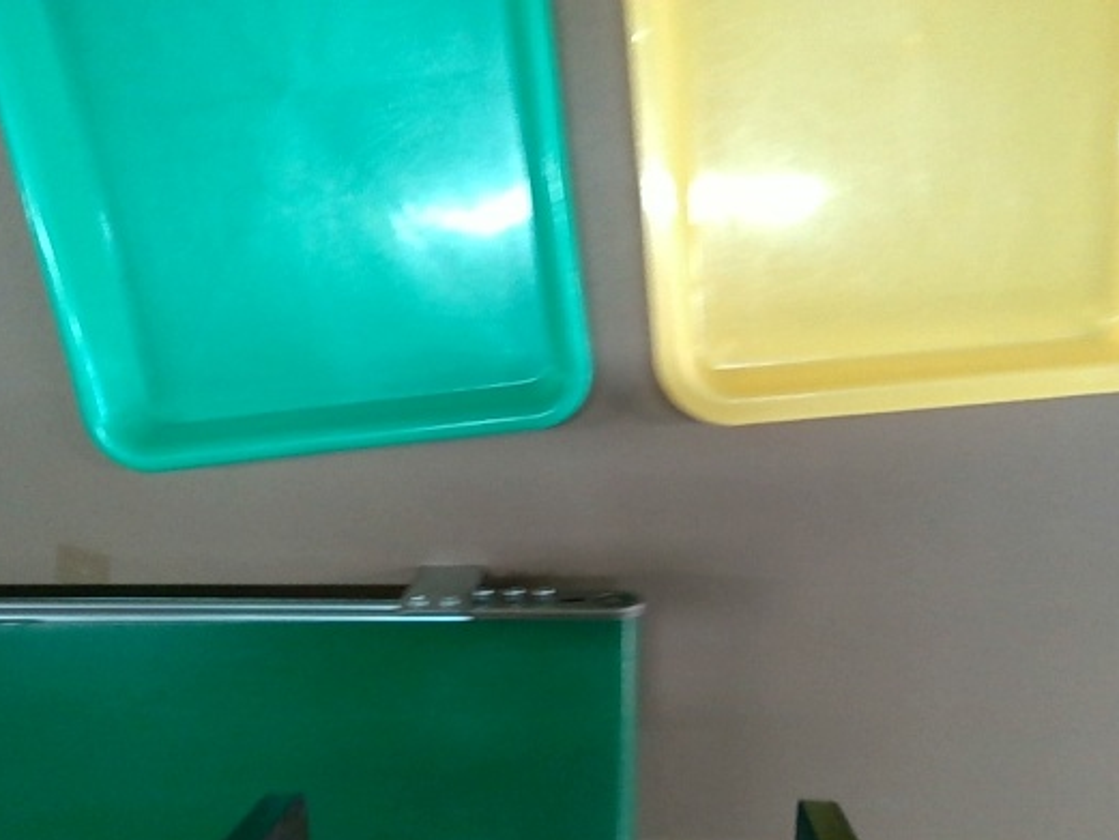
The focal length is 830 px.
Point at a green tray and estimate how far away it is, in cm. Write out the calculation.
Pixel: (299, 213)
Edges: (35, 238), (568, 179)
Span in pixels = sqrt((568 - 35)**2 + (238 - 179)**2) = 536 px
True span ~ 25.1 cm
Depth = focal length * true span / span in pixels = 830 * 25.1 / 536 = 38.9 cm
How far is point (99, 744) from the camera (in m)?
0.405
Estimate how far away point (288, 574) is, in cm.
45.5
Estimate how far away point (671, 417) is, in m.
0.432
